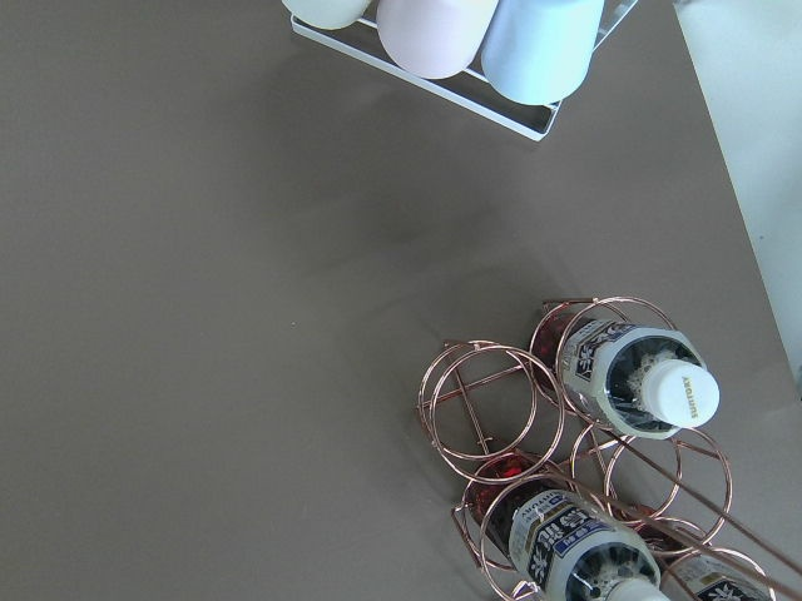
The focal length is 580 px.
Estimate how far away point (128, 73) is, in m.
0.465
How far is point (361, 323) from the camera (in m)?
0.478
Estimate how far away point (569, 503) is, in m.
0.350
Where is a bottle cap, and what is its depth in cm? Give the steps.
Position in the image: (678, 388)
Endpoints: (670, 422), (690, 364)
Apparent size = √((690 - 670)² + (422 - 364)²) = 61 px
Physical size ≈ 2.9 cm
Depth = focal length · physical size / apparent size = 580 · 2.9 / 61 = 27.6 cm
